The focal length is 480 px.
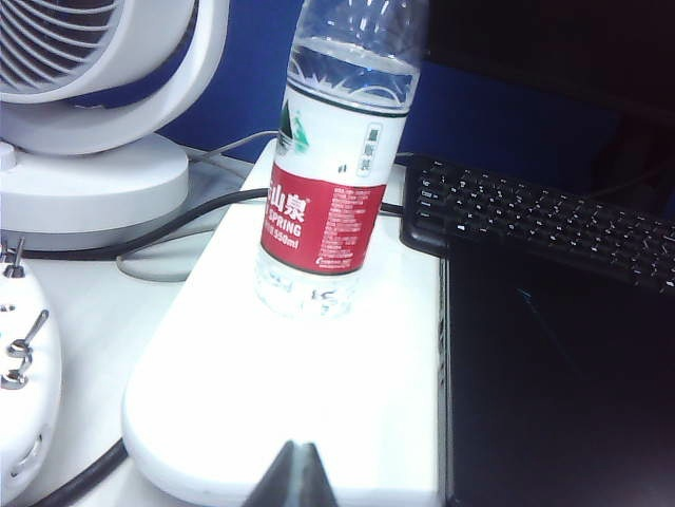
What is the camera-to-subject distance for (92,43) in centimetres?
29.9

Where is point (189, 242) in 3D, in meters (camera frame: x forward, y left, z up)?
(0.408, 0.134, 0.011)

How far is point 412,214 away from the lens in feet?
1.336

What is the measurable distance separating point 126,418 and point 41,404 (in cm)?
3.5

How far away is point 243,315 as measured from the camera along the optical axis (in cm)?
25.9

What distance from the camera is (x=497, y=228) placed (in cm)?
41.1

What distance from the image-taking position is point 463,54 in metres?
0.413

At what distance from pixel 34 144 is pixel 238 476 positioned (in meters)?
0.309

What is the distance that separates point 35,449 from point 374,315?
0.179 meters

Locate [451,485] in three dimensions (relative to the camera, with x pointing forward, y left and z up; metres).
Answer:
(0.182, -0.040, -0.087)

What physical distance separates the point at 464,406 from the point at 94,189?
11.27 inches

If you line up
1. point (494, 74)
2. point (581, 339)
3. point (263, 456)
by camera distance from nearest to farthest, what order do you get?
1. point (263, 456)
2. point (581, 339)
3. point (494, 74)

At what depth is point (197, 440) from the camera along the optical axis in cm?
19.0

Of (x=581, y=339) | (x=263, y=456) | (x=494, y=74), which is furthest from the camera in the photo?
(x=494, y=74)

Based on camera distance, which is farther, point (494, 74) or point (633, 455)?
point (494, 74)

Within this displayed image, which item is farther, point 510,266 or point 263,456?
point 510,266

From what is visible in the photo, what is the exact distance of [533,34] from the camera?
40.3 centimetres

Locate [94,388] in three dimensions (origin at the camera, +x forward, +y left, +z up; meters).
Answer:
(0.259, 0.136, -0.072)

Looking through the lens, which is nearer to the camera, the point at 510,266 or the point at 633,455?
the point at 633,455

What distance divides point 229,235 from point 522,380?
206 mm

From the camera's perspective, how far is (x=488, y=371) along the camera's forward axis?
24.0 cm

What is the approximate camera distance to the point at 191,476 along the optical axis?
180 millimetres

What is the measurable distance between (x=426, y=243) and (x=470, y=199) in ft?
0.293
